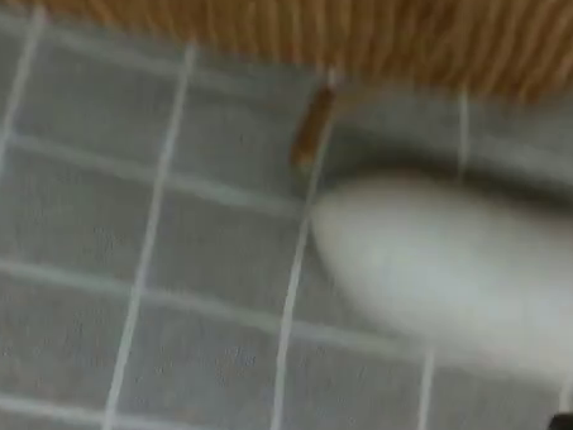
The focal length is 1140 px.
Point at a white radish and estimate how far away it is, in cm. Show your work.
Pixel: (543, 291)
Edges: (488, 364), (529, 206)
Size in the image = √((529 - 488)² + (364 - 206)²) = 163 px
Actual size ≈ 5.3 cm
Depth = focal length × actual size / size in the image = 1140 × 5.3 / 163 = 37.1 cm
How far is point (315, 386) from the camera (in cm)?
35.5
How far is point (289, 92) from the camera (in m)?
0.381
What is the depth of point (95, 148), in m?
0.356
